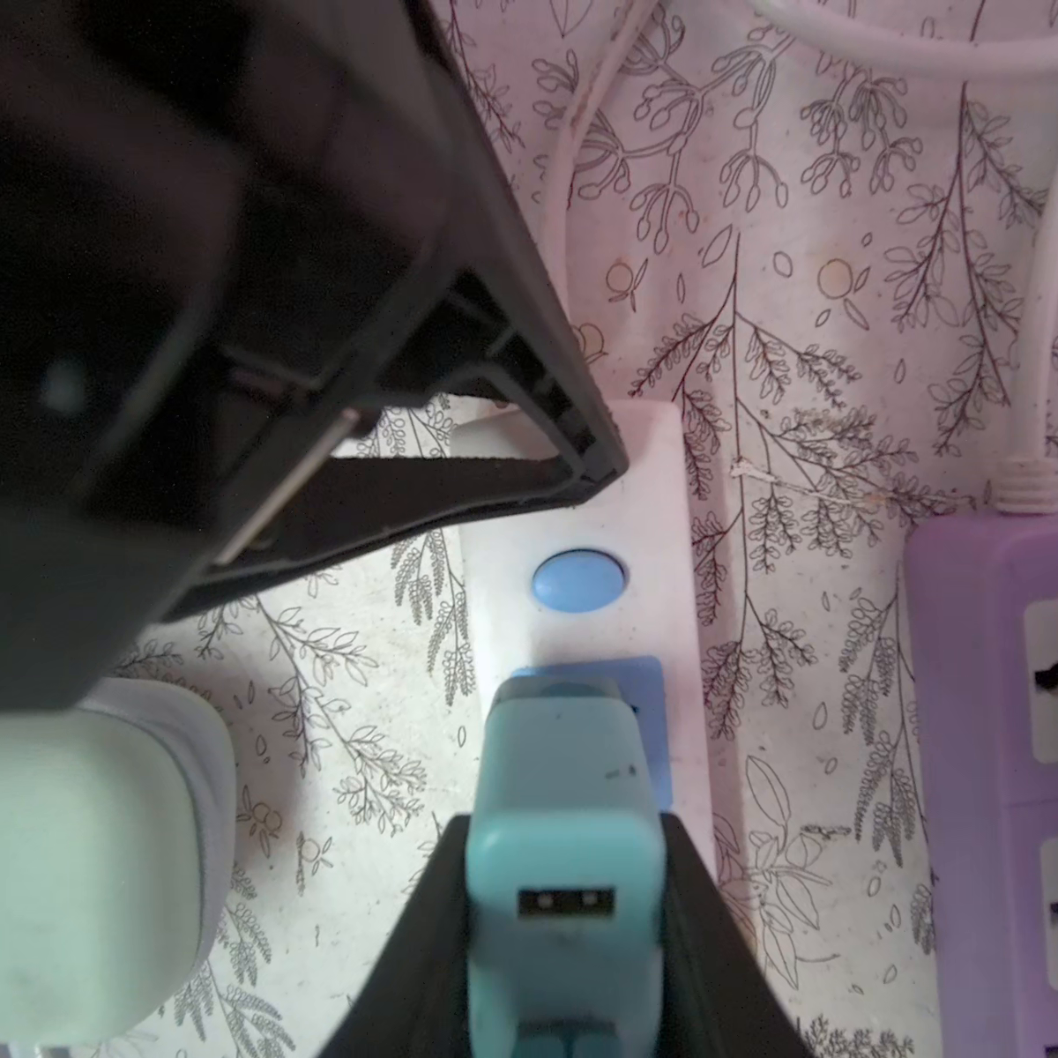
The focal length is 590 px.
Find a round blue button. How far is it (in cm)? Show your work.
Pixel: (579, 578)
Endpoints: (532, 581), (625, 581)
Apparent size = 625 - 532 = 93 px
Actual size ~ 2.0 cm
Depth = focal length * actual size / apparent size = 590 * 2.0 / 93 = 12.7 cm
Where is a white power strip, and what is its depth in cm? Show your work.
Pixel: (632, 523)
Endpoints: (474, 651), (697, 633)
Apparent size = sqrt((697 - 474)**2 + (651 - 633)**2) = 224 px
Actual size ~ 4.9 cm
Depth = focal length * actual size / apparent size = 590 * 4.9 / 224 = 12.9 cm
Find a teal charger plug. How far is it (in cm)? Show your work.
Pixel: (568, 831)
Endpoints: (465, 867), (665, 867)
Apparent size = 665 - 465 = 200 px
Actual size ~ 2.5 cm
Depth = focal length * actual size / apparent size = 590 * 2.5 / 200 = 7.4 cm
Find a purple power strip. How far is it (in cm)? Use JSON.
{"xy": [985, 563], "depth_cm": 12.7}
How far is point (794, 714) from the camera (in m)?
0.16
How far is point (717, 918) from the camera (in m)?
0.07
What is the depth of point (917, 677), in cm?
15.6
